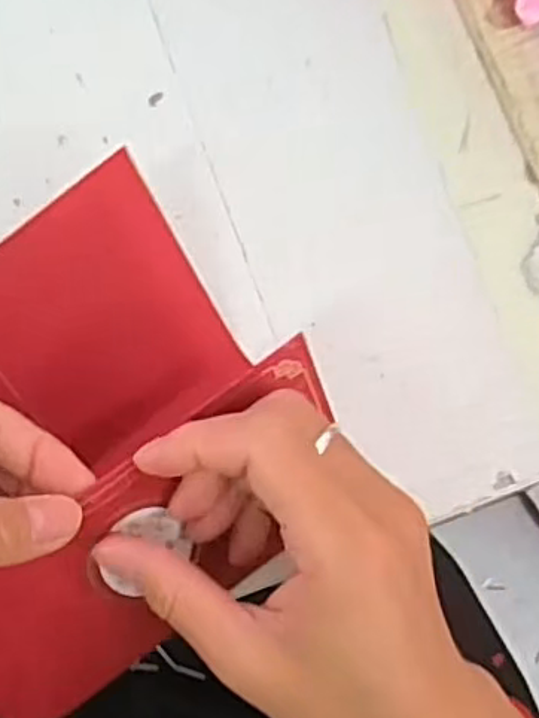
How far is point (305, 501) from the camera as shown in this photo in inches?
8.88

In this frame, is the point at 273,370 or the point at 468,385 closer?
the point at 273,370

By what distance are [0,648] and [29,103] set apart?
0.722ft

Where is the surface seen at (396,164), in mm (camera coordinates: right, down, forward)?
(47, -72, 367)

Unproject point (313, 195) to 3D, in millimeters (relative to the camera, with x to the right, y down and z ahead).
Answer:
(15, -61, 361)

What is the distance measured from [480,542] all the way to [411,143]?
2.625 feet

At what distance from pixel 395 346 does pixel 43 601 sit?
0.17 meters

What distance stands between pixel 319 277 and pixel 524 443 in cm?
10.0

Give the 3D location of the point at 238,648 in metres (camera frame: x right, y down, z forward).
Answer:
(-0.009, 0.085, 0.243)

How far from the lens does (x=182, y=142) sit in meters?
0.36

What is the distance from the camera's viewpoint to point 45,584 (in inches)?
10.18

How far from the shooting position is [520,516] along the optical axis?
3.583 ft

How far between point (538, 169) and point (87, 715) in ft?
1.06

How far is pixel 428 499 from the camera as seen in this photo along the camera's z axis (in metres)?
0.33

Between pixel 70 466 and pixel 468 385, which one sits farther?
pixel 468 385

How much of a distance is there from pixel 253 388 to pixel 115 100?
160 millimetres

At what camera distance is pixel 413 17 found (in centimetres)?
38.4

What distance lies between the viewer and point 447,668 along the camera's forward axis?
25.5cm

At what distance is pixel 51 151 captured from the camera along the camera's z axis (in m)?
0.36

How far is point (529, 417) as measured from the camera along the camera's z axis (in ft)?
1.12
